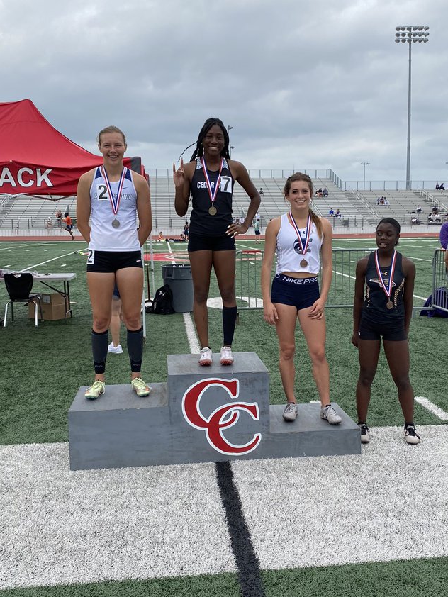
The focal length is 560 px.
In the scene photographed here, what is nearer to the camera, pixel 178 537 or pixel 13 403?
pixel 178 537

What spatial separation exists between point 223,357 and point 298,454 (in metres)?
0.91

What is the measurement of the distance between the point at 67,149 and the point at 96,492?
17.4ft

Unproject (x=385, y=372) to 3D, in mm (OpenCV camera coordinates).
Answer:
(1831, 841, 6324)

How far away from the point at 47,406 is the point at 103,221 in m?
2.18

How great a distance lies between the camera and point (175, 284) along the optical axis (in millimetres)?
10606

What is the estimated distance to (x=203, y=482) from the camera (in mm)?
3746

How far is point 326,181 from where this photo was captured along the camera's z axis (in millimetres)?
70629

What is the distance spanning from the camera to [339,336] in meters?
8.49

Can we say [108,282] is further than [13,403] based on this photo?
No

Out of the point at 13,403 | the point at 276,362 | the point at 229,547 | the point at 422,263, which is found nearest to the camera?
the point at 229,547

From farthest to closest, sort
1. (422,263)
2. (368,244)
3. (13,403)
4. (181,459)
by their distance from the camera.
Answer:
(368,244) > (422,263) > (13,403) > (181,459)

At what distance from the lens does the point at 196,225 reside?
414cm

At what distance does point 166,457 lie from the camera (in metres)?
4.06

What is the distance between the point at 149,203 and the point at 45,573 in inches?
106

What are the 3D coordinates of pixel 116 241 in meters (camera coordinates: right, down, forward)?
(-0.77, -0.41, 4.07)

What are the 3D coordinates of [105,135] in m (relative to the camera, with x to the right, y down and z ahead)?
(-0.86, -1.18, 4.13)

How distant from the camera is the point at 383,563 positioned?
2.80 m

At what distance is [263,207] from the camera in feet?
200

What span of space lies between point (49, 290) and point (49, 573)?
35.7 ft

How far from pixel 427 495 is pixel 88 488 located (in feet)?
7.14

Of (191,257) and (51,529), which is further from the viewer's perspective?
(191,257)

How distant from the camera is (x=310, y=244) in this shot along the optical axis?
156 inches
